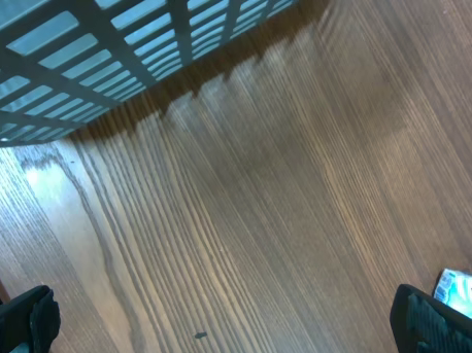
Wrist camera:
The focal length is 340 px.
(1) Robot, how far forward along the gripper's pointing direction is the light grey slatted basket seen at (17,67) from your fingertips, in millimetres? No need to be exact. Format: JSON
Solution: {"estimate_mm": 74}
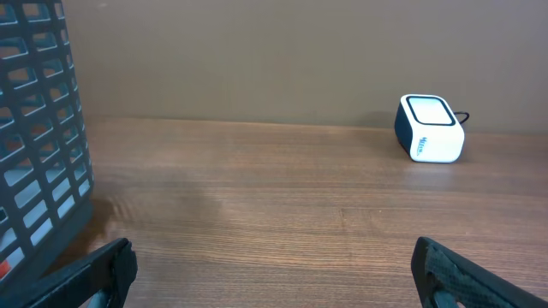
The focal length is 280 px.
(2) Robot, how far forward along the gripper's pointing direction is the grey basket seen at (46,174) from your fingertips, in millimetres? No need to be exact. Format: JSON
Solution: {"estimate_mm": 160}
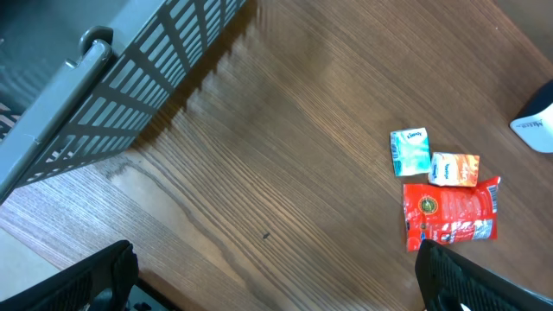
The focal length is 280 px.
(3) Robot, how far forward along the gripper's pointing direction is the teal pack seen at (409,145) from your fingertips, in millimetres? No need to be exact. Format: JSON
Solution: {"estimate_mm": 331}
